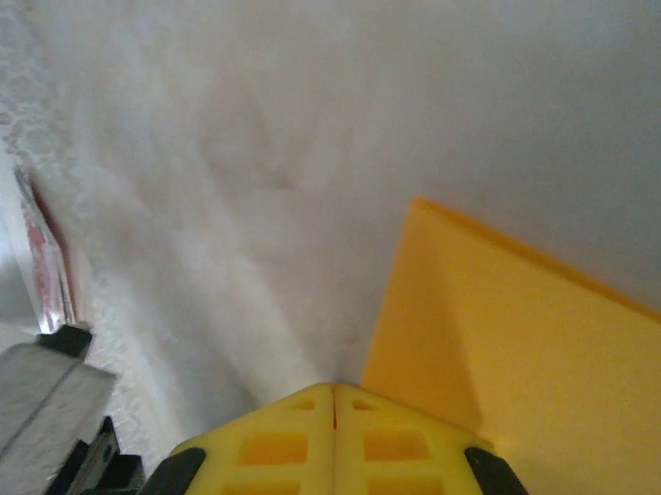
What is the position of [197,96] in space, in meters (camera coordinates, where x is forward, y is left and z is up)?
(0.098, 0.032, 0.038)

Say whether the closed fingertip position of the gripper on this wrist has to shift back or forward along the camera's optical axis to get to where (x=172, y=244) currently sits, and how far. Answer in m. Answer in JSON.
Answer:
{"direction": "forward", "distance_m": 0.042}

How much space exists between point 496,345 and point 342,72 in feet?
0.161

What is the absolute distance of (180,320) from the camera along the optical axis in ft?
0.497

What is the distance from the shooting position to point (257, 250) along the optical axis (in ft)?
0.327

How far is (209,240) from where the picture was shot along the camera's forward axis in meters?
0.116

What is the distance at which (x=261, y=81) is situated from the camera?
0.080 meters

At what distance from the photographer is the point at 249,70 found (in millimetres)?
82

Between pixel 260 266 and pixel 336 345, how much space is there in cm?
2.8

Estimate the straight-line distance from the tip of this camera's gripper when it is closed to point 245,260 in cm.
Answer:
4.2

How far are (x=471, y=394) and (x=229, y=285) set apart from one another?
0.238 ft

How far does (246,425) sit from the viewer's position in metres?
0.071

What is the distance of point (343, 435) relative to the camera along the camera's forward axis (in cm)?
6.8

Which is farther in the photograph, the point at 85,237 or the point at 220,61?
the point at 85,237

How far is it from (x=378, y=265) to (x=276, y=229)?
29 mm

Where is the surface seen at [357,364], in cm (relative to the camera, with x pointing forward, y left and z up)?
(8.6, -0.6, -2.4)

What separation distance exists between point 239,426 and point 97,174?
0.143 m

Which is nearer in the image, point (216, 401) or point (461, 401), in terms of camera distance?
point (461, 401)

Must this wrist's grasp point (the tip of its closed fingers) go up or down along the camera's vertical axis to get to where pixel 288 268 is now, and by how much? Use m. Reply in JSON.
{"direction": "up", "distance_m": 0.032}

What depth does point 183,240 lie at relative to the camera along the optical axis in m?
0.128

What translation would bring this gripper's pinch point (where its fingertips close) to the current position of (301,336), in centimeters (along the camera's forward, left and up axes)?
(0.4, 0.8, 1.5)

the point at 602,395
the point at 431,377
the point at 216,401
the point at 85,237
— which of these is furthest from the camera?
the point at 85,237

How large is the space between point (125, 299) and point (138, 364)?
0.041m

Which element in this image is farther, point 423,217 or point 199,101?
point 199,101

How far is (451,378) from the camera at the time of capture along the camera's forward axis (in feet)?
0.221

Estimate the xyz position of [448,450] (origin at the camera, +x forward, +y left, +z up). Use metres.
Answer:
(0.063, -0.018, -0.031)

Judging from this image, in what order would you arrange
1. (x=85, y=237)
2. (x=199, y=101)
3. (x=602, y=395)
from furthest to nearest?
(x=85, y=237), (x=199, y=101), (x=602, y=395)
